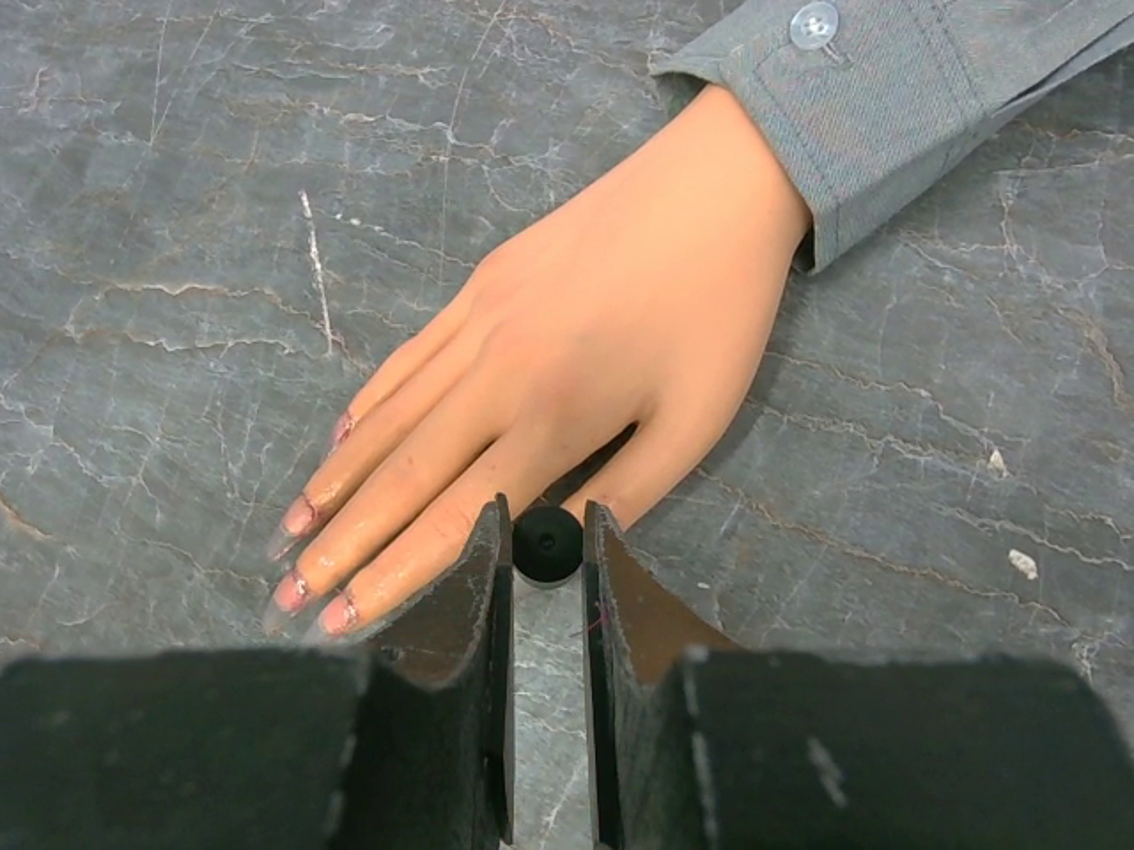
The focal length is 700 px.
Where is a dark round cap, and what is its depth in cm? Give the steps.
Pixel: (544, 532)
Opposite edges: (547, 507), (547, 588)
Size in pixels = 588 - 507 = 81 px
Actual size ≈ 1.5 cm
Distance from the camera = focal length * actual size / size in pixels = 700 * 1.5 / 81 = 13.0 cm
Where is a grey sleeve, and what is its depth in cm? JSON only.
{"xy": [869, 114], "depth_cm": 16.9}
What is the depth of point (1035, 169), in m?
0.200
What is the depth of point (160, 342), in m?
0.244
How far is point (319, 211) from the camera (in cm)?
24.6
